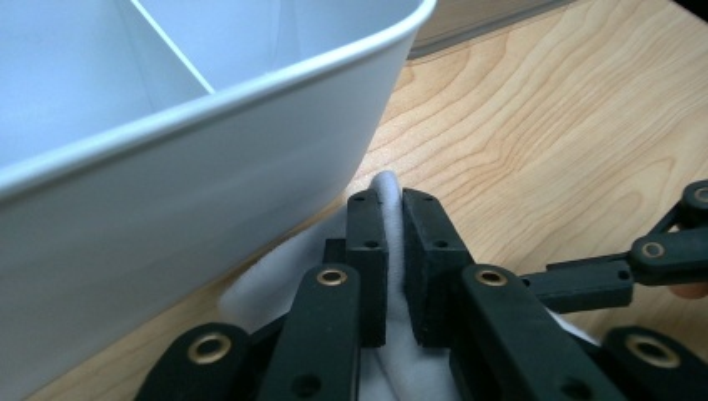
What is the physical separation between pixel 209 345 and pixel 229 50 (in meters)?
0.119

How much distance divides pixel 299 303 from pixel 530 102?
19.5 cm

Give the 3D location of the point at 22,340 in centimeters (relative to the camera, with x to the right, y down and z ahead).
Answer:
(-6.3, 2.6, 6.8)

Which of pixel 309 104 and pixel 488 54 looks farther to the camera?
pixel 488 54

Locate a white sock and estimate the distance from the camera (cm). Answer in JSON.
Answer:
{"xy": [386, 186], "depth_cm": 11.6}

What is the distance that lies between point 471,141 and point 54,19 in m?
0.162

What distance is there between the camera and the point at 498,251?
0.486ft

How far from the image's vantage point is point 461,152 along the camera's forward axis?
0.567 feet

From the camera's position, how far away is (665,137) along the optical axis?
21.9 centimetres

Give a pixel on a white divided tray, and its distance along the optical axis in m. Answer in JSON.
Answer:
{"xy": [251, 134], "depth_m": 0.063}

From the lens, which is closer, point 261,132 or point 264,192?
point 261,132

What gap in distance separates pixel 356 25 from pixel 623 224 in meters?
0.157

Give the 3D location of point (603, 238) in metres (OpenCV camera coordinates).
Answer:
(0.115, 0.016, 0.165)

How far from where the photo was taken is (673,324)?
14.9 centimetres

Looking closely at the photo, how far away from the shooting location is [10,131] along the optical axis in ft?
0.358

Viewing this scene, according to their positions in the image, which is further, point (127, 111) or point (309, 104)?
point (127, 111)

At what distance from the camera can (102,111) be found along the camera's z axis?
0.407ft

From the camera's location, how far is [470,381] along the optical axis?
67 millimetres

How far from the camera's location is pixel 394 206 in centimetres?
10.8
